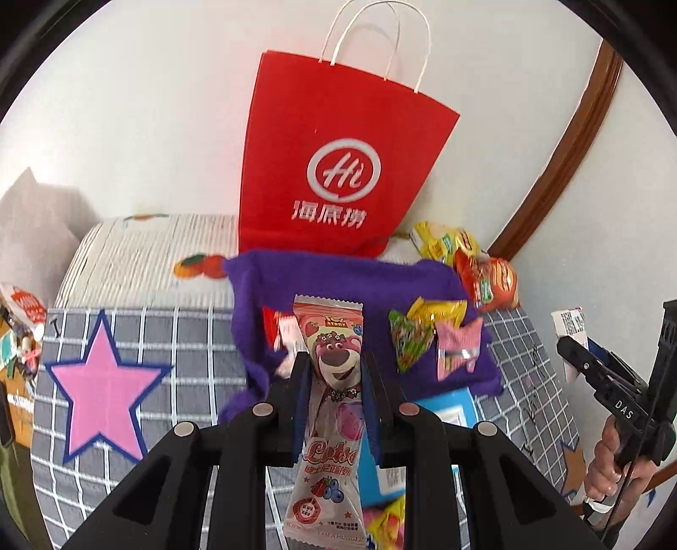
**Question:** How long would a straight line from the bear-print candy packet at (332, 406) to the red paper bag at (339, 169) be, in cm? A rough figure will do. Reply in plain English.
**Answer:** Estimated: 25 centimeters.

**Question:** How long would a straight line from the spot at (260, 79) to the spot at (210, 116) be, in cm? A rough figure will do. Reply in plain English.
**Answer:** Estimated: 15 centimeters.

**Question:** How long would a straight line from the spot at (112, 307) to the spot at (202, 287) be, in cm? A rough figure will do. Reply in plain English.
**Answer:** Estimated: 13 centimeters.

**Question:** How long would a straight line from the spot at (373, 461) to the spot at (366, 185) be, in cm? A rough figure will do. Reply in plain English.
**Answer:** Estimated: 29 centimeters.

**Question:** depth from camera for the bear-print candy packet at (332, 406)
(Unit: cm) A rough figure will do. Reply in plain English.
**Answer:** About 10 centimeters from the camera.

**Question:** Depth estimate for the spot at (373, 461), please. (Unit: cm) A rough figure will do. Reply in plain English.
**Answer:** 18 centimeters from the camera.

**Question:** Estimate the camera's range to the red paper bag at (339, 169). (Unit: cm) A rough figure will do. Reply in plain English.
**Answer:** 27 centimeters, roughly.

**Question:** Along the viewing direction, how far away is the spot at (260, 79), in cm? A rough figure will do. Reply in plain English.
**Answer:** That's 17 centimeters.

